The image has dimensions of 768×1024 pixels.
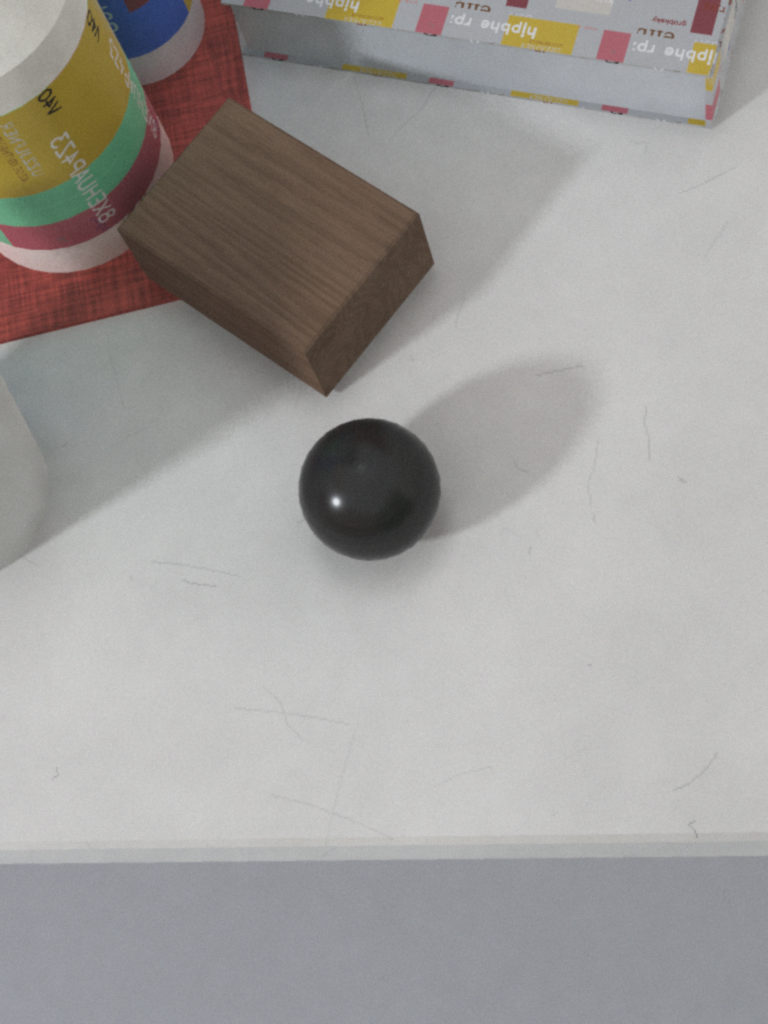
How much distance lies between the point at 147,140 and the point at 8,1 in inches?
3.33

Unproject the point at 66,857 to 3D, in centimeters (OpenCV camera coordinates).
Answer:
(-9.1, 9.9, 51.3)

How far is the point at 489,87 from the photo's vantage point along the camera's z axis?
0.558m

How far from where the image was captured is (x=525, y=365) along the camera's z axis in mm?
524

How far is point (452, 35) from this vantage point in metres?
0.534

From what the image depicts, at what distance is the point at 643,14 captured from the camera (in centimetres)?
52.5

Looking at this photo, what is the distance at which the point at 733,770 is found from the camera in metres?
0.474

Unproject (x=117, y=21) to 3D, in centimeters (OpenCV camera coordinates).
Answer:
(-8.2, -15.1, 54.7)

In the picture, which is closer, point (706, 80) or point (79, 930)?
point (706, 80)

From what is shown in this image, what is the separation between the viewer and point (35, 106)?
48.3 cm

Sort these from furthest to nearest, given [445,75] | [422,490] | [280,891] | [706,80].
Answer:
[280,891] > [445,75] > [706,80] > [422,490]

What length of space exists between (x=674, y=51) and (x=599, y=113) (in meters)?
0.037

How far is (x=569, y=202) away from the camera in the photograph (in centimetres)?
54.0

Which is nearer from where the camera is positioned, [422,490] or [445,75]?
[422,490]

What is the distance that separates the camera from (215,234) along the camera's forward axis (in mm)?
518

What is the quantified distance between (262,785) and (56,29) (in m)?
0.211

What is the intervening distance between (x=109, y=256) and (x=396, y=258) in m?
0.099
